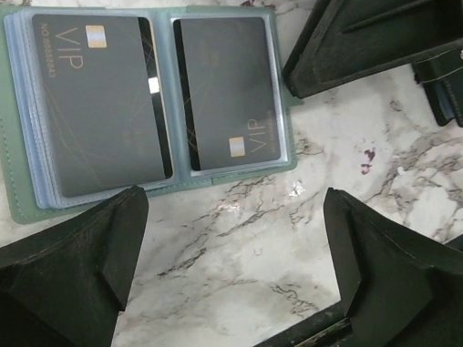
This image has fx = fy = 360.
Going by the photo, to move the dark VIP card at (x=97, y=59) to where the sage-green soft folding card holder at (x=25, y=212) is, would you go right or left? left
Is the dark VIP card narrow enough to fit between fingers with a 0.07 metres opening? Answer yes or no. yes
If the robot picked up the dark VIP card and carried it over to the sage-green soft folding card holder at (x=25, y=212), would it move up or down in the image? down
